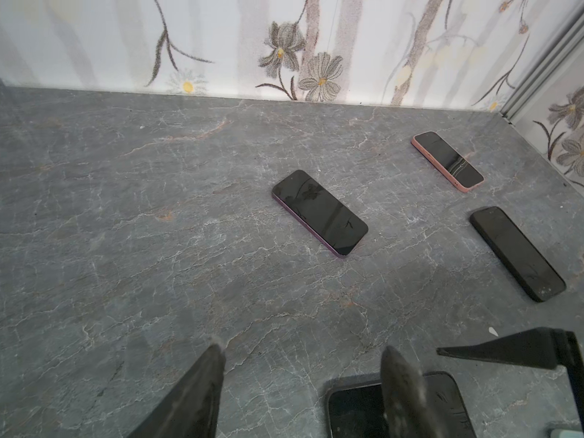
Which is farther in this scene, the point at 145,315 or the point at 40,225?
the point at 40,225

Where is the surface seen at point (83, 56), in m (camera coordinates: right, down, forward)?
(-0.362, -0.265, 0.437)

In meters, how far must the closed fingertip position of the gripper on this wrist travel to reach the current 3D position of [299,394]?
0.186

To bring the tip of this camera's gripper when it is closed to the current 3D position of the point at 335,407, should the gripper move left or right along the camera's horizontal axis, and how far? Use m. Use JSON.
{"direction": "right", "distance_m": 0.039}

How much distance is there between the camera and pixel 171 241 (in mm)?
311

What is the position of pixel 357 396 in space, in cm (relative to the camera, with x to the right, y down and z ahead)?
(6.5, 16.4, 24.1)

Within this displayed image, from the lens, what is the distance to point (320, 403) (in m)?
0.242

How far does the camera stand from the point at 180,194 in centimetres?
35.1

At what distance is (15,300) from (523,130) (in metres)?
1.085

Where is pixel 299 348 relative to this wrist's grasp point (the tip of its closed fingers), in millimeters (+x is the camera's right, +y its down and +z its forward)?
(5, 81, 171)

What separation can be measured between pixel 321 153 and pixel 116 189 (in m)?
0.319

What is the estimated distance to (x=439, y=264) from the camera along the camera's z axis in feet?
1.150

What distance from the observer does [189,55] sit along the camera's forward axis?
467 millimetres

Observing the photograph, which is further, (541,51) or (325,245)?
(541,51)

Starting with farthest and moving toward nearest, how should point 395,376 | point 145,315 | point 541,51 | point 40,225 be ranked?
point 541,51 → point 40,225 → point 145,315 → point 395,376

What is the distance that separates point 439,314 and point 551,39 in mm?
755

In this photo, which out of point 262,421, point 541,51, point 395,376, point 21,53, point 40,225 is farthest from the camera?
point 541,51

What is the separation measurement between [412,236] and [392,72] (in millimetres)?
404

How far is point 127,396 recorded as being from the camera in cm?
22.6

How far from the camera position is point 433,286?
33.0 centimetres

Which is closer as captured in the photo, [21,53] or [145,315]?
[145,315]

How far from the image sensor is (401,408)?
7.3 cm

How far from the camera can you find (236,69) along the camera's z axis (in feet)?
1.638

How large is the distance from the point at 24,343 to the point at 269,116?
0.436 meters

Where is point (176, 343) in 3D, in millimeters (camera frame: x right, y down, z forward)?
(-116, 117, 252)

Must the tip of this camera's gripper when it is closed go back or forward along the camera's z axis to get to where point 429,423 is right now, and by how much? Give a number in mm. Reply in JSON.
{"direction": "back", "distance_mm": 35}

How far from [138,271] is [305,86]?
47.8 centimetres
